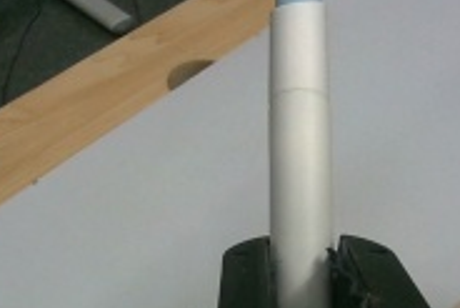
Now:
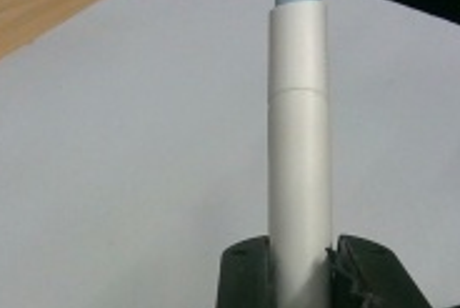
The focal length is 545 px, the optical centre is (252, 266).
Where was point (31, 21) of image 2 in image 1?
[248, 14]
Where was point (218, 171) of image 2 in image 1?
[427, 161]
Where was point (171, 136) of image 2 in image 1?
[384, 127]
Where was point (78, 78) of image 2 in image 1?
hidden
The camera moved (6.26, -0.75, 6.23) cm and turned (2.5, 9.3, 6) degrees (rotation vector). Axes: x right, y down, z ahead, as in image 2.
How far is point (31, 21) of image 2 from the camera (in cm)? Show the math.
Match in image 1: (248, 14)
Lens distortion: small
Corrected for the turn = (248, 14) rotated by (-2.5, -9.3, -6) degrees = (134, 44)
Disparity in x = 134 - 31 = 103 px
Pixels from centre = 134 - 252 = -118 px
Depth = (focal length × move right - pixels from centre × move ahead) / disparity = (545 × 6.26 - (-118) × 6.23) / 103 = (3411.7 - (-735.14)) / 103 = 4146.84 / 103 = 40.3 cm
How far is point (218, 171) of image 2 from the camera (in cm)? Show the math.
Match in image 1: (427, 161)
Lens distortion: small
Corrected for the turn = (427, 161) rotated by (-2.5, -9.3, -6) degrees = (323, 176)
Disparity in x = 323 - 218 = 105 px
Pixels from centre = 323 - 252 = 71 px
Depth = (focal length × move right - pixels from centre × move ahead) / disparity = (545 × 6.26 - 71 × 6.23) / 105 = (3411.7 - 442.33) / 105 = 2969.37 / 105 = 28.3 cm
